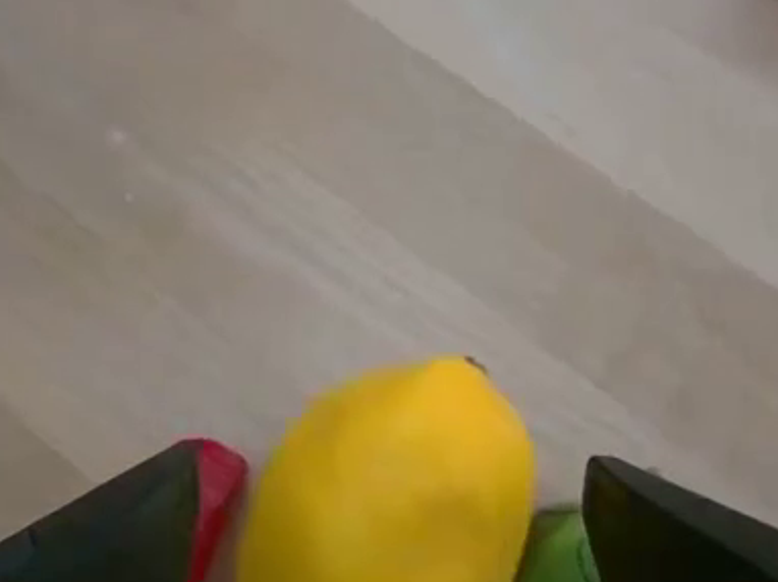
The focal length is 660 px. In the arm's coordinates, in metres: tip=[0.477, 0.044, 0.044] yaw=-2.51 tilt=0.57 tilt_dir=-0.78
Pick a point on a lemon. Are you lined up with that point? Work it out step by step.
Lemon: at (385, 528)
Where the gripper would land: (401, 475)
Gap right in the image ≈ -0.002 m
Gap up in the image ≈ -0.008 m
Image right, in the arm's axes = (cos(yaw), sin(yaw)) = (cos(-2.51), sin(-2.51)) = (-0.807, -0.590)
Image up, in the arm's axes = (-sin(yaw), cos(yaw)) = (0.590, -0.807)
Move = gap right * image right + gap up * image up = -0.002 * (-0.807, -0.590) + (-0.008) * (0.590, -0.807) = (-0.003, 0.008) m
Goal = tip + move = (0.477, 0.044) + (-0.003, 0.008) = (0.474, 0.052) m
Length of the move = sqrt((-0.003)^2 + 0.008^2) = 0.009 m
Lined up (within 0.02 m)? 0.009 < 0.02, so yes
